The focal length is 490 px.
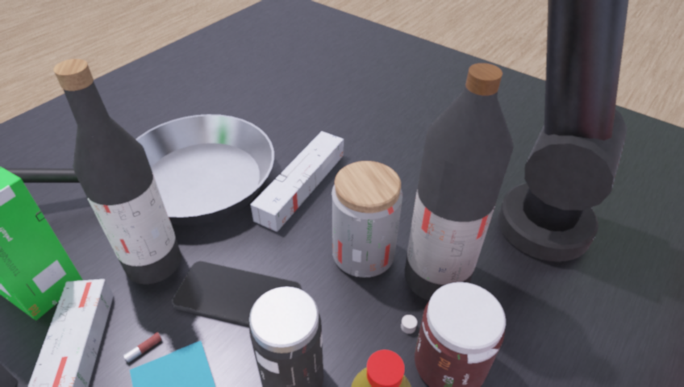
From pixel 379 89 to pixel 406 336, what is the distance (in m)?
0.549

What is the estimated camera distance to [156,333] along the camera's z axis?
592 millimetres

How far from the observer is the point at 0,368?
52.9 centimetres

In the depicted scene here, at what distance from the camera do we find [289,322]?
46.1cm

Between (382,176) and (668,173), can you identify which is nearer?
(382,176)

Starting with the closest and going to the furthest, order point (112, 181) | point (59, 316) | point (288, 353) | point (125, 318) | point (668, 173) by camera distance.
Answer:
1. point (288, 353)
2. point (112, 181)
3. point (59, 316)
4. point (125, 318)
5. point (668, 173)

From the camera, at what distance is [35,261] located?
580 millimetres

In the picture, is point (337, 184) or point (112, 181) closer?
point (112, 181)

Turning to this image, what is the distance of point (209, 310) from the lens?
616 mm

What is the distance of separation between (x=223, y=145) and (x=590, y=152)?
57.0cm

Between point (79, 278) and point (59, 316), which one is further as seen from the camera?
point (79, 278)

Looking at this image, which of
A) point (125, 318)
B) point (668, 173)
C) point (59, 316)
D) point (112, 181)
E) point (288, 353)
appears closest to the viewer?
point (288, 353)

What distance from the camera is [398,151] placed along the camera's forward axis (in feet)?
2.802

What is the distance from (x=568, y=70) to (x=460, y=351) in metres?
0.320

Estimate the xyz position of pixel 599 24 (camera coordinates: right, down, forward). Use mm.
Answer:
(258, -169, 493)

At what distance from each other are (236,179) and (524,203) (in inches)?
17.37

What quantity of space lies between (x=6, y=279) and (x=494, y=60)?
2.536 meters

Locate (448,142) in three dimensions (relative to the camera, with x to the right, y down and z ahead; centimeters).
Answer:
(10.3, -5.0, 47.8)

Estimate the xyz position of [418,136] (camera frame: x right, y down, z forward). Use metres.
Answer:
(0.137, -0.102, 0.883)

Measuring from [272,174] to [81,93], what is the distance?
36.6 centimetres

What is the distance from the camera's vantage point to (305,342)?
45.5 cm

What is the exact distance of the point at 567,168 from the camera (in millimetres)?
588

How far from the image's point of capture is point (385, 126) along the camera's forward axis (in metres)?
0.905
